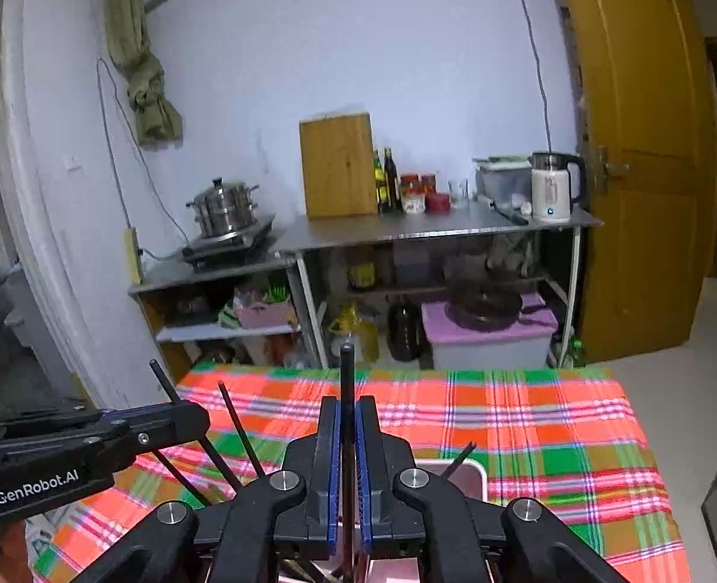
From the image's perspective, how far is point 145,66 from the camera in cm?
125.4

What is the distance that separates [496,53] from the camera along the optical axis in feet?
4.182

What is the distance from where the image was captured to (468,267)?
1.536 meters

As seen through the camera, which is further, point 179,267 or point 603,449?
point 179,267

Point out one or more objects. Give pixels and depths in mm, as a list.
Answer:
- pink basket [467,476]: 229 mm

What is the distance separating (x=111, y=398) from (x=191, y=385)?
949mm

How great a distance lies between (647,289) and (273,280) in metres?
1.659

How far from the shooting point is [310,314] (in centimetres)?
135.0

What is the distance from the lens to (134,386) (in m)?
1.314

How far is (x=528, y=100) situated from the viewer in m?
1.347

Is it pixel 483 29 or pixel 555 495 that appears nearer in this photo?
pixel 555 495

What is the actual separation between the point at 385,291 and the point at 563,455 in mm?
1267

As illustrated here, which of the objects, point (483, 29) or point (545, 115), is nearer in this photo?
point (483, 29)

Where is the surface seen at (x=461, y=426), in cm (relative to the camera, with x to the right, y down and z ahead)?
(13.7, 17.5, 43.9)

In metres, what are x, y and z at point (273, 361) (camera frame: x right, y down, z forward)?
(-0.398, 0.325, 1.646)

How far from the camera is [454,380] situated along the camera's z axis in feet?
1.728

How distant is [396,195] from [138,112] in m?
1.291

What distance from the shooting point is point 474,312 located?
4.420 ft
